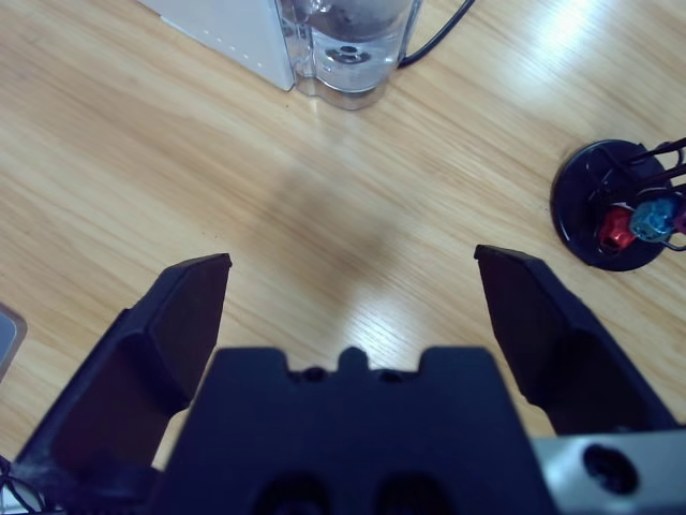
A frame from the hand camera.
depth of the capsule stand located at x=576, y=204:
26.0cm
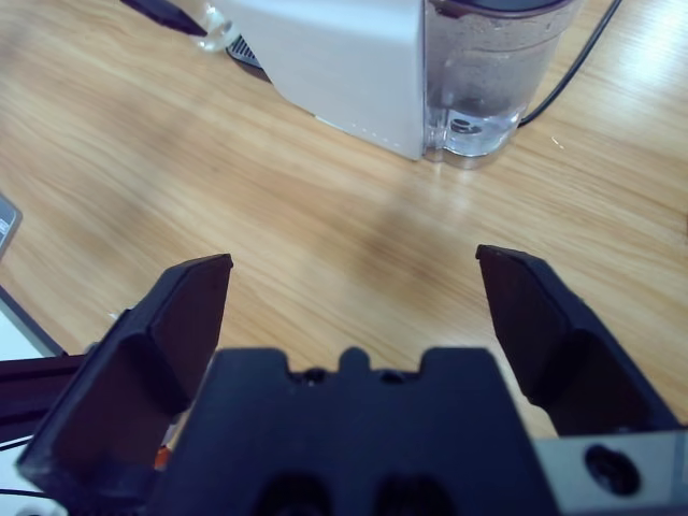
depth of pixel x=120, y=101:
41.3cm
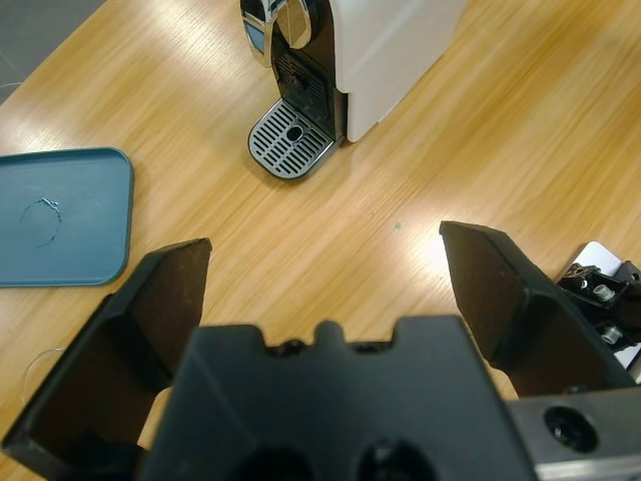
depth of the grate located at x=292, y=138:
33.9cm
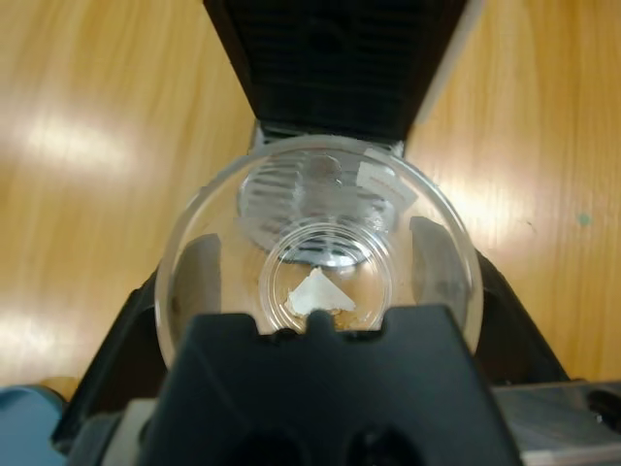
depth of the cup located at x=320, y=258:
14.7cm
